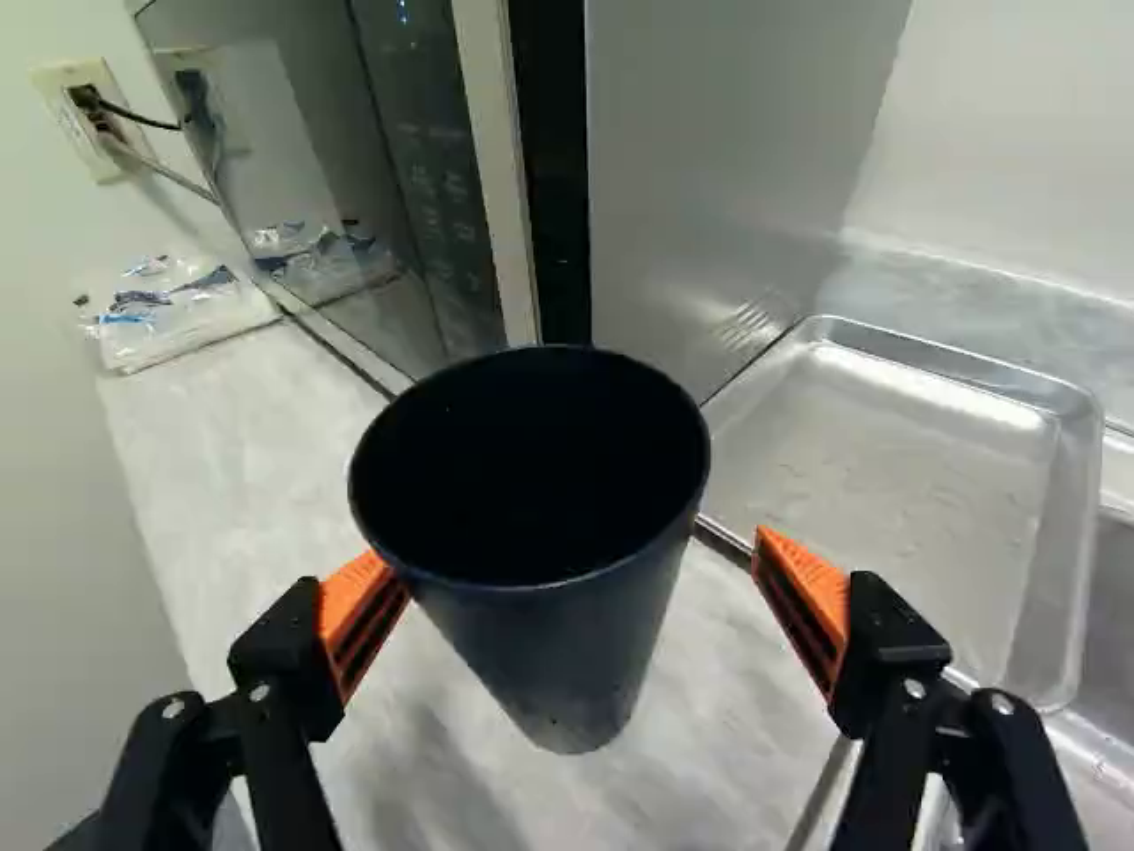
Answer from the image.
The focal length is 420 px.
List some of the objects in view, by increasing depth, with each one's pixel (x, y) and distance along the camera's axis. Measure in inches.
- microwave: [426, 187]; 6.6 in
- black cup: [537, 504]; 6.9 in
- metal baking tray: [961, 479]; 11.9 in
- clear plastic bag: [163, 307]; 18.8 in

